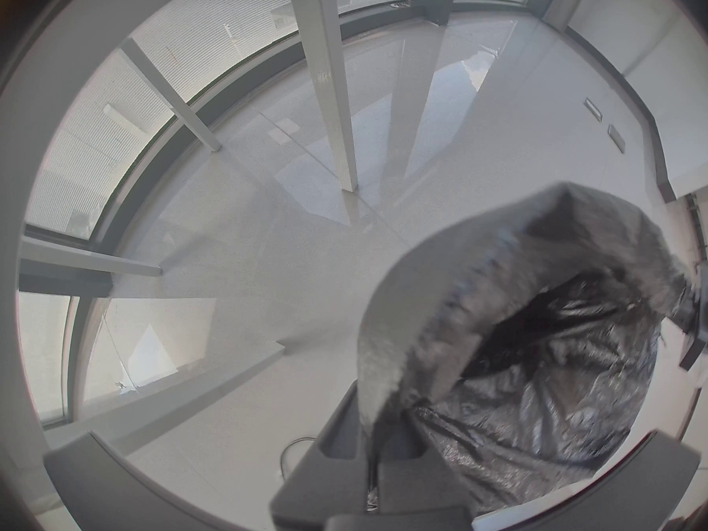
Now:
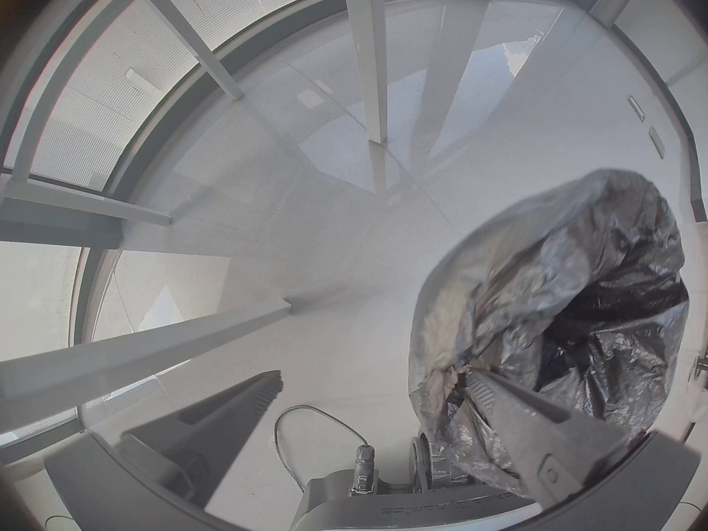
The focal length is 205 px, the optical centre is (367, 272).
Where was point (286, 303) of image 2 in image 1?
[280, 346]
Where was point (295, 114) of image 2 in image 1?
[271, 164]
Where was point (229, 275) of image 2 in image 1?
[222, 322]
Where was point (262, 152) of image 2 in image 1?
[243, 202]
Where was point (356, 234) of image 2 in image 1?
[338, 276]
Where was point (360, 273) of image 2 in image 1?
[345, 311]
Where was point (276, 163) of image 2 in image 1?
[257, 213]
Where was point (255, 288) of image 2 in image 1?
[248, 332]
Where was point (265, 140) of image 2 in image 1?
[245, 190]
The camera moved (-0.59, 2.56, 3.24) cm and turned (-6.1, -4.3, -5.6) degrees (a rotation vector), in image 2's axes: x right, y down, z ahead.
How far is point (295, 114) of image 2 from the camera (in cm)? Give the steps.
Match in image 1: (271, 164)
Lens distortion: too large to triangulate
Depth by eye ≈ 32.5 cm
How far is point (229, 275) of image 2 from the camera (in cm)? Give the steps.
Match in image 1: (222, 322)
Lens distortion: too large to triangulate
Depth by eye ≈ 33.6 cm
